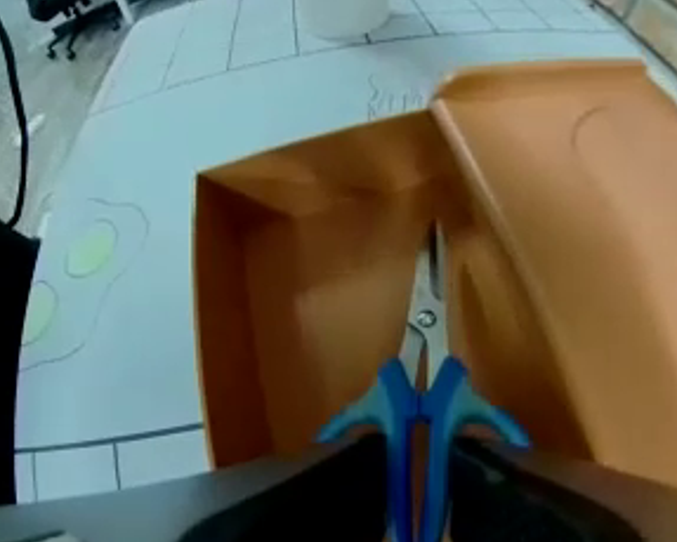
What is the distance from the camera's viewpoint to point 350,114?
25.5cm

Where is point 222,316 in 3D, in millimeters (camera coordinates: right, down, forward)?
(-51, 20, 157)

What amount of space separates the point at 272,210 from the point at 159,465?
147 mm

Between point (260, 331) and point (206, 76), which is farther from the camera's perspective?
point (206, 76)

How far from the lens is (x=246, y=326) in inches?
7.07

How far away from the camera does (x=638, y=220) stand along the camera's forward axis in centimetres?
11.1

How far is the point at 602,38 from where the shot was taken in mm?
281

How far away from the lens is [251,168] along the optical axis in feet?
0.573

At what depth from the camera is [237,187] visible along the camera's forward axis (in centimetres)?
18.3

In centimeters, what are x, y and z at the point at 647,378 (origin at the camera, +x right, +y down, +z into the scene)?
(10.2, 3.8, 8.9)

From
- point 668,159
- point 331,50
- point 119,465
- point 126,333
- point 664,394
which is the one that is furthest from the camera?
point 331,50

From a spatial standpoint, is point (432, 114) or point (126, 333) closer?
point (432, 114)

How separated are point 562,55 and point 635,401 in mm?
337

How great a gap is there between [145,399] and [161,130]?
0.687 ft

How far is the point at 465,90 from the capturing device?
148mm

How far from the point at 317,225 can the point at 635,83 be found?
203 mm

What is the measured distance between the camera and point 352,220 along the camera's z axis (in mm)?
204

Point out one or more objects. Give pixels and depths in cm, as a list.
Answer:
- open orange box (279, 288): 19.5 cm
